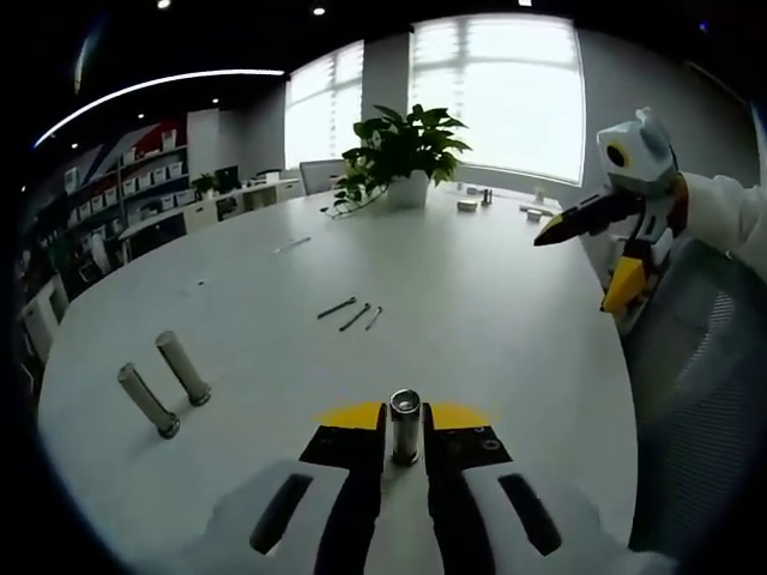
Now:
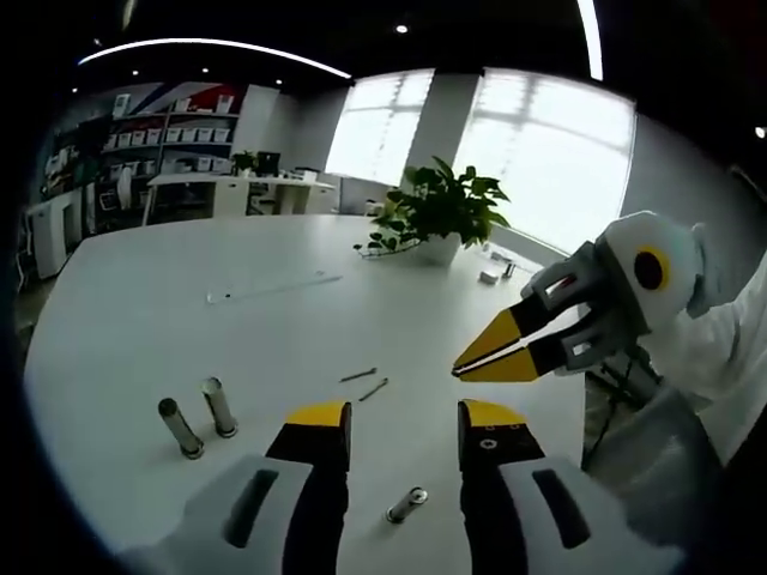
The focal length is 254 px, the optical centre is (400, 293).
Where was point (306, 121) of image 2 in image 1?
[253, 128]
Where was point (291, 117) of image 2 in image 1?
[238, 129]
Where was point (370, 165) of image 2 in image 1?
[328, 148]
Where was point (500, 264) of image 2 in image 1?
[476, 195]
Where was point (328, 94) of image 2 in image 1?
[267, 95]
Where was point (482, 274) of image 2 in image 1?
[459, 204]
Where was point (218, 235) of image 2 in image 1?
[192, 245]
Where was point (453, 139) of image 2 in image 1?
[401, 99]
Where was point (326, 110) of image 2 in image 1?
[270, 112]
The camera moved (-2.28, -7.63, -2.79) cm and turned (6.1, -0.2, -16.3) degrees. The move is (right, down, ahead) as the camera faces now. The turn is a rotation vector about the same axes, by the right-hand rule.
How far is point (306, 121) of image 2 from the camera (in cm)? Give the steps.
Match in image 1: (253, 128)
Lens distortion: too large to triangulate
Depth by eye ≈ 400.9 cm
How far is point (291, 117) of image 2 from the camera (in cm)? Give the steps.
Match in image 1: (238, 129)
Lens distortion: too large to triangulate
Depth by eye ≈ 410.3 cm
